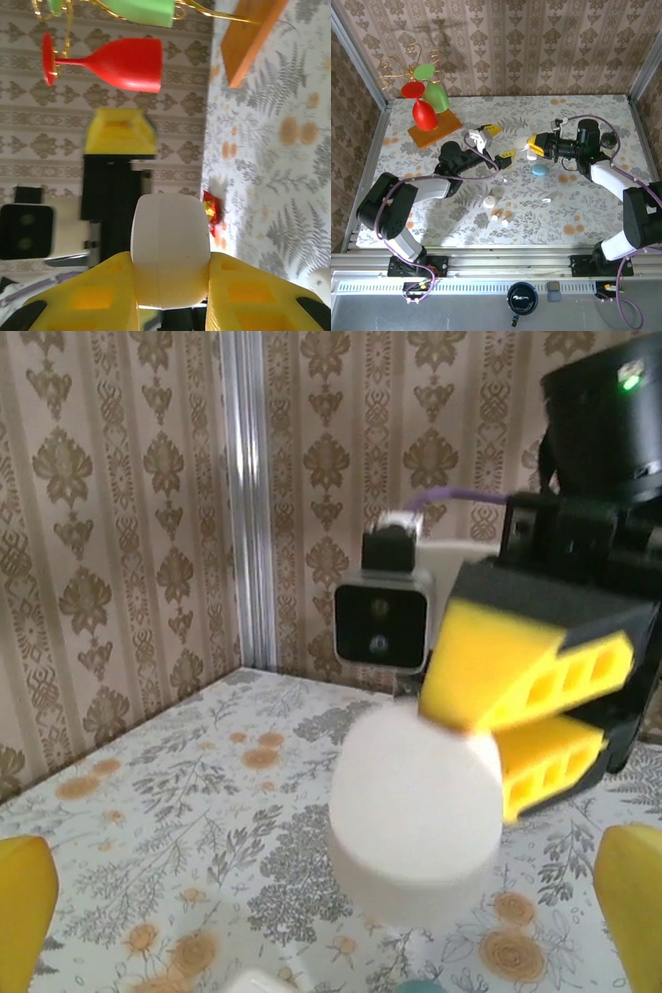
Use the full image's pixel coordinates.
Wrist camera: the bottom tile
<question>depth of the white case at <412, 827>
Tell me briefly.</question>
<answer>The distance from the camera to the white case at <412, 827> is 11.7 cm.</answer>
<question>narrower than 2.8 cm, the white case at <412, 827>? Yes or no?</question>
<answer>no</answer>
